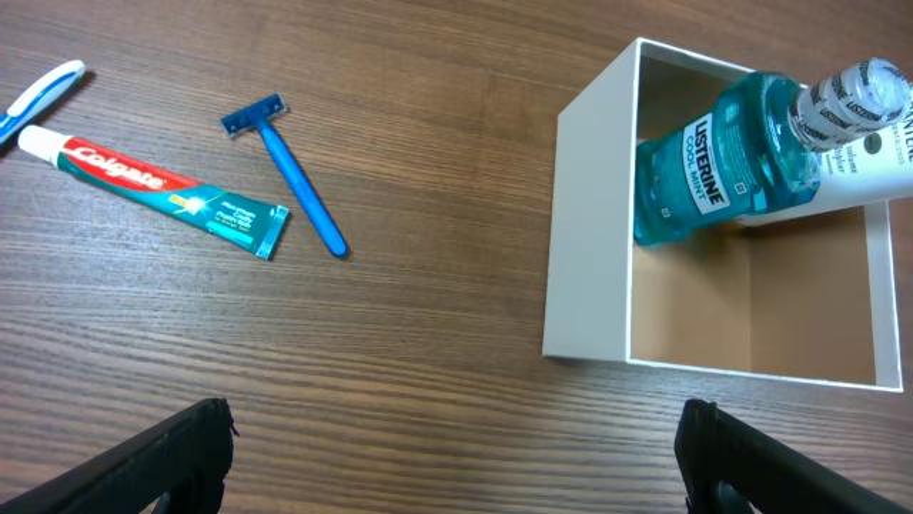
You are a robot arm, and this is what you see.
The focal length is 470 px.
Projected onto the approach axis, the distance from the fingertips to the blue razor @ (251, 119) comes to 23 cm.
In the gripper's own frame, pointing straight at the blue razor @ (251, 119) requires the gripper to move up.
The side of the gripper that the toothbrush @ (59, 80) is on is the left.
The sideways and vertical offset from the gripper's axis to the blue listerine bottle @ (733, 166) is 15 cm to the right and 1 cm up.
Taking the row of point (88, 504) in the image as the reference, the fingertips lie above it.
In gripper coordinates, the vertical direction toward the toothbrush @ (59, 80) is up.
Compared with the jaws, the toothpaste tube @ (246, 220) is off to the left.
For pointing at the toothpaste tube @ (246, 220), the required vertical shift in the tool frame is down.
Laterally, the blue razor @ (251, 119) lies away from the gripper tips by 13 cm to the left.
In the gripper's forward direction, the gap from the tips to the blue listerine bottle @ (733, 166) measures 18 cm.
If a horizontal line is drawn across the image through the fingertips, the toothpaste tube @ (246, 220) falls above it.
